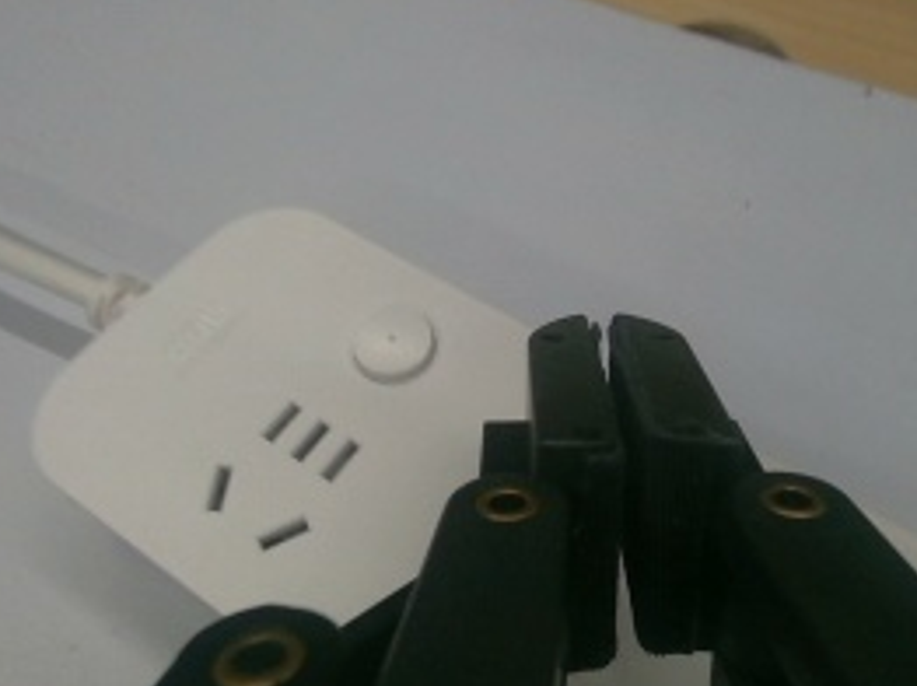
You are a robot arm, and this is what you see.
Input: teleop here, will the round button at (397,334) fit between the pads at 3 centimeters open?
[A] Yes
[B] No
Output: A
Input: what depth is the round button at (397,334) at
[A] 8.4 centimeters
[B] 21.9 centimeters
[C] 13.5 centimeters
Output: C
